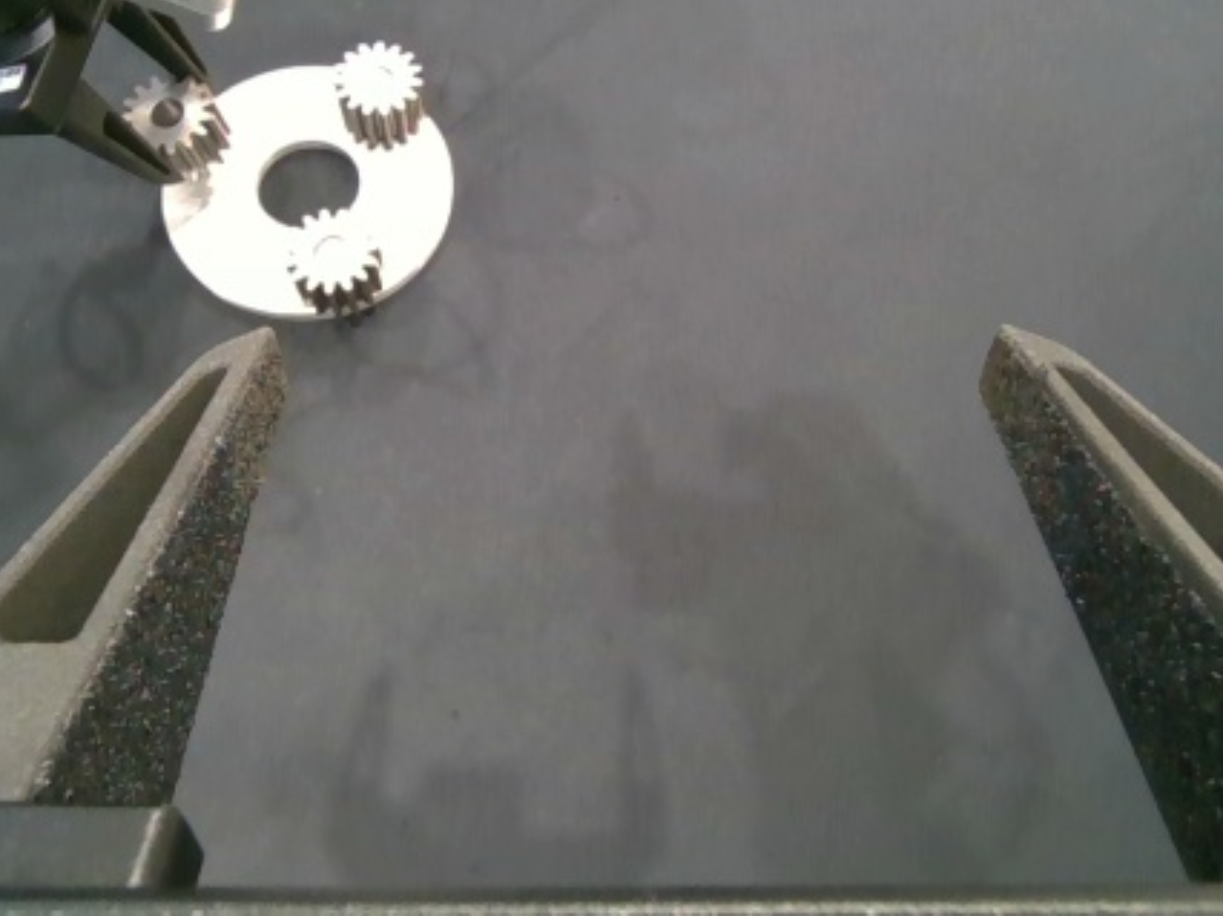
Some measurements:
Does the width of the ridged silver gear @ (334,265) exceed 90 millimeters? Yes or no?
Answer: No
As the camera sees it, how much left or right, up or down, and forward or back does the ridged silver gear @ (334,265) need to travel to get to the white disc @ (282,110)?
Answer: 38 millimeters to the left, 85 millimeters up, 55 millimeters forward
